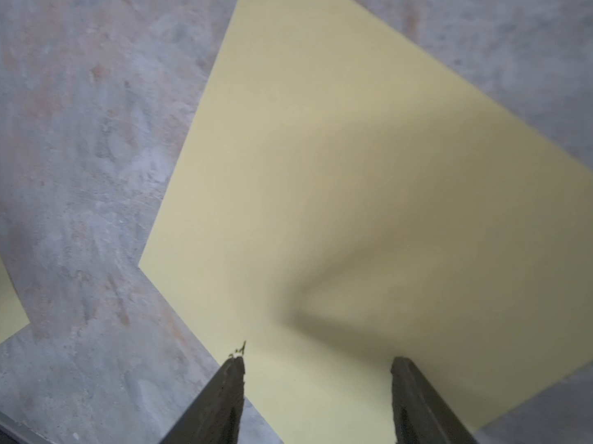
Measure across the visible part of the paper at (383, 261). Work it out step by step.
Actual size ≈ 14.6 cm
Edge pixels: (268, 422), (497, 104)
Size in pixels = √((497 − 268)² + (422 − 104)²) = 392 px
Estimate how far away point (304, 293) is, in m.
0.11
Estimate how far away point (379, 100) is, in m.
0.08
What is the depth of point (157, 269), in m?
0.14
